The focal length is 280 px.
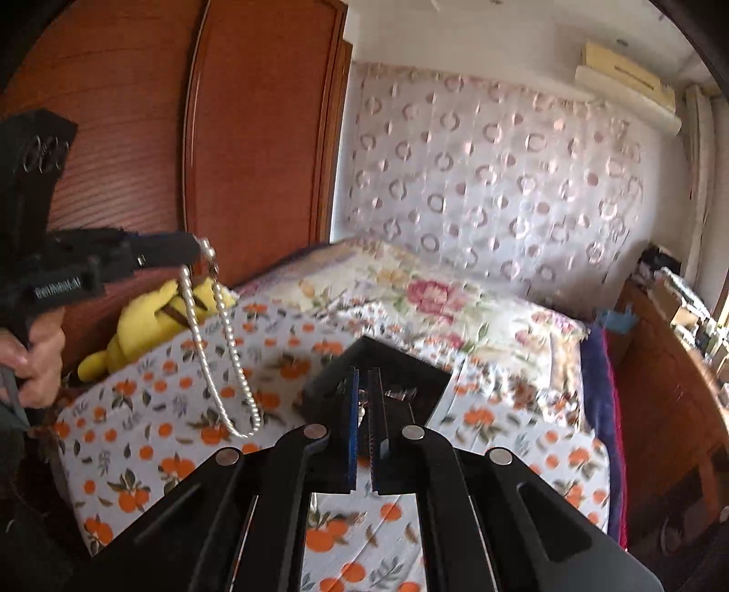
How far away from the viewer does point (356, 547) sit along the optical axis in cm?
18.3

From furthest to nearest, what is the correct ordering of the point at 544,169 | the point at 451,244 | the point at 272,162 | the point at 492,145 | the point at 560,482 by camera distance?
the point at 451,244 > the point at 492,145 > the point at 544,169 > the point at 272,162 > the point at 560,482

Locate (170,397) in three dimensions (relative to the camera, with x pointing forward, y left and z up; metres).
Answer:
(0.291, 0.253, -0.119)

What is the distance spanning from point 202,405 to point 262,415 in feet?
0.273

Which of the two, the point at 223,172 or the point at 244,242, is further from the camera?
the point at 244,242

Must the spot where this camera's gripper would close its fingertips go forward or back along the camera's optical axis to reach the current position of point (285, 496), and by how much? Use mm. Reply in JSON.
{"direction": "back", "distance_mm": 76}

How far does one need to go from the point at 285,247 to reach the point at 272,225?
0.152 m

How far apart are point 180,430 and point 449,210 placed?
2.078 meters

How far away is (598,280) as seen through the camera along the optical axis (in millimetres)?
1505

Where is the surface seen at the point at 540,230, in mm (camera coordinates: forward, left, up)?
(1652, -1255, 543)

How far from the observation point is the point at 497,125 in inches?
58.33

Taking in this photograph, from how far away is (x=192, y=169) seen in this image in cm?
70.1

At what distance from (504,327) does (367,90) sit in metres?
2.051

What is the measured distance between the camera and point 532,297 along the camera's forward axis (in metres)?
1.861

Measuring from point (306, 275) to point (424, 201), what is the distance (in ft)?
4.410

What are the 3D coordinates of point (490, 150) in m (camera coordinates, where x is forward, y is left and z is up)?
(1.596, -0.886, 1.092)

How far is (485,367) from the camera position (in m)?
0.817

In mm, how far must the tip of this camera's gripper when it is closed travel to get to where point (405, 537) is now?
194

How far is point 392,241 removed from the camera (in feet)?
7.435

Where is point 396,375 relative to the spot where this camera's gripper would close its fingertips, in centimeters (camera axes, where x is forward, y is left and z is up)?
(22.6, -4.2, -5.3)

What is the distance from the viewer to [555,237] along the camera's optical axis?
160.5 cm

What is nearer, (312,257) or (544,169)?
(312,257)

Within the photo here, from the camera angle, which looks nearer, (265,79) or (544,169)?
(265,79)

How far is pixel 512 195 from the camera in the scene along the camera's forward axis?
1.656m

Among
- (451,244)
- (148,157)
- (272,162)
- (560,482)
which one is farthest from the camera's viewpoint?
(451,244)

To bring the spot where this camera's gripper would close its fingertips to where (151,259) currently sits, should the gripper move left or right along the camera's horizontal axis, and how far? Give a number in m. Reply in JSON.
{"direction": "left", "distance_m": 0.120}

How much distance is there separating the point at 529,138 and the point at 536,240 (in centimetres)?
74.1
